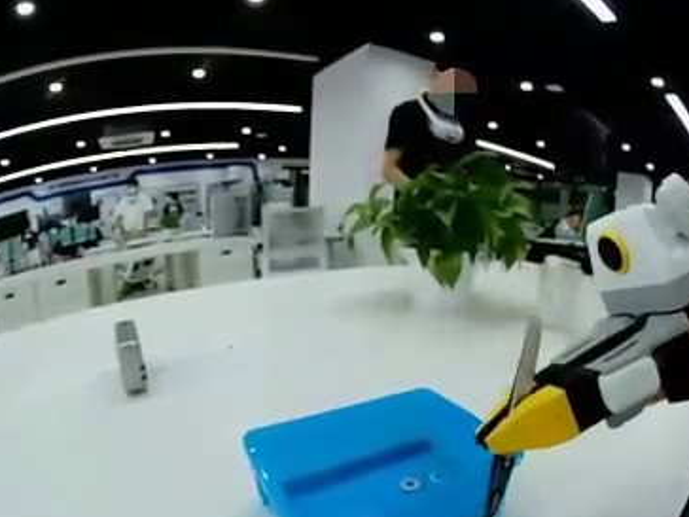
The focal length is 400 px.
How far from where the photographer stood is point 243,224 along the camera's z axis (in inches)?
136.82

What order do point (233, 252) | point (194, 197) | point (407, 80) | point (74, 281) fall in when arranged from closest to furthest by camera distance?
point (74, 281) < point (233, 252) < point (407, 80) < point (194, 197)

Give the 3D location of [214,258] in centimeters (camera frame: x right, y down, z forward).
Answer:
(-89.3, -3.4, 268.6)

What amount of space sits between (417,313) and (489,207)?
0.26 m

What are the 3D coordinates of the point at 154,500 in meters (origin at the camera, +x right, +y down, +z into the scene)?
(-0.156, 0.176, 0.244)

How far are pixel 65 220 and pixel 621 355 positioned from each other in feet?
19.84

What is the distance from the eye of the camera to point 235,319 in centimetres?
75.8

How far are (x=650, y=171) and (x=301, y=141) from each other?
15.911 feet

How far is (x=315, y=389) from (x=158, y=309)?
1.935ft

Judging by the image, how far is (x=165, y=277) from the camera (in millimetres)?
4410

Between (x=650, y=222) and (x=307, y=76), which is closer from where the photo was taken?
(x=650, y=222)

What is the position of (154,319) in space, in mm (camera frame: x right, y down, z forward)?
(-412, 108, 790)

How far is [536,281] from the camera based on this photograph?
126.3cm

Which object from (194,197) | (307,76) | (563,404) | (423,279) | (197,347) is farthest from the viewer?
(194,197)

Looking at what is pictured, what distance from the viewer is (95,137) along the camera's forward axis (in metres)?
4.93

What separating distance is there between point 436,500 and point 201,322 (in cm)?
64.5

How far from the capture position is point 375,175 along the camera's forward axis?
3225mm

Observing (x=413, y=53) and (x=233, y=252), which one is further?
(x=413, y=53)

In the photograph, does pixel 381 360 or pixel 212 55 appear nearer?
pixel 381 360

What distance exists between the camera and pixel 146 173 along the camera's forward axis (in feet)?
17.38

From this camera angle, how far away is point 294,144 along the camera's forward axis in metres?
5.76

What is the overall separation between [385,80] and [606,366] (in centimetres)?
347.7

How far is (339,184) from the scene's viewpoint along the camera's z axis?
11.669 ft
